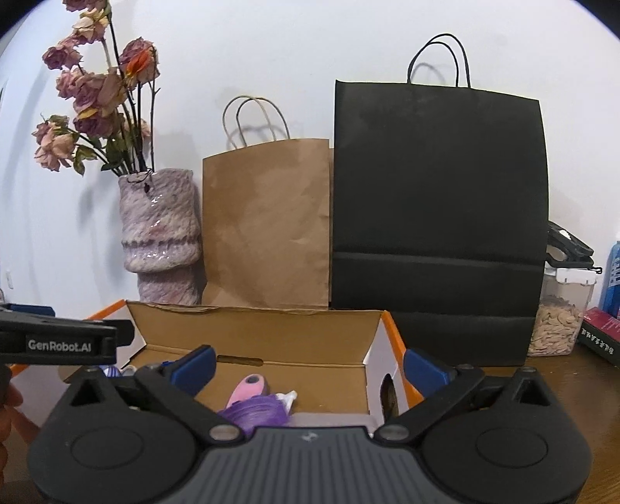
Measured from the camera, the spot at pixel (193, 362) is 106 mm away.
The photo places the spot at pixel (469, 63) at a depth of 299 mm.
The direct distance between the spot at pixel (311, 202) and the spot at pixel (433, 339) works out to 223 mm.
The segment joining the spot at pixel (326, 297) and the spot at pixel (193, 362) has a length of 269 mm.
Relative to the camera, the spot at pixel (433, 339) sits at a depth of 307 mm.
